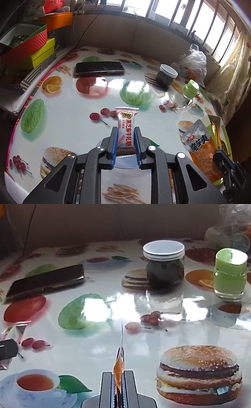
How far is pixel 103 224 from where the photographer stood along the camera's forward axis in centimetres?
61.6

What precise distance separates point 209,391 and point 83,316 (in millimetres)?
209

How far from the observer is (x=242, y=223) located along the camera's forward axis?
1.427 ft

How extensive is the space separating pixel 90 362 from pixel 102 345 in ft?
0.099

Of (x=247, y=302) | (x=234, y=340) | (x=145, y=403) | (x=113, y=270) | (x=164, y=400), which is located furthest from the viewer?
(x=113, y=270)

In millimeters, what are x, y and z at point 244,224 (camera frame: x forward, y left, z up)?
(432, -261, 181)

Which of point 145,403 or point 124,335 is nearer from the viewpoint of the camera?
point 145,403

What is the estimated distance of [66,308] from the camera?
1.190ft

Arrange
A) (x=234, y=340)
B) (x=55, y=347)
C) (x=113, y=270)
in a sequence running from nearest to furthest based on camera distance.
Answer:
1. (x=234, y=340)
2. (x=55, y=347)
3. (x=113, y=270)

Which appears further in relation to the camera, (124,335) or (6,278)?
(6,278)

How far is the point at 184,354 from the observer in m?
0.255

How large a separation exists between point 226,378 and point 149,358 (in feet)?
0.298

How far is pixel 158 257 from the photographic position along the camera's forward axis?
35.2 cm

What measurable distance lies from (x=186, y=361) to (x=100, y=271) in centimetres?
27.7

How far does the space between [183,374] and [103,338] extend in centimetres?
11.4

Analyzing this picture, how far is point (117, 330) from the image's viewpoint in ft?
0.996

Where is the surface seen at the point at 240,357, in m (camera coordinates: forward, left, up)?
(0.237, -0.133, -0.057)

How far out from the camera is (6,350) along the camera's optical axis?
0.188 meters

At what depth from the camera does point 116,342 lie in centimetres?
28.4

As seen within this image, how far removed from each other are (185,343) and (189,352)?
0.014 meters

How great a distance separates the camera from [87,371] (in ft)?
0.821

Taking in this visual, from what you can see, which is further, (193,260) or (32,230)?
(32,230)

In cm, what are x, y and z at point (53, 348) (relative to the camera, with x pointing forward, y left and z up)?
(28.9, 9.5, -5.6)
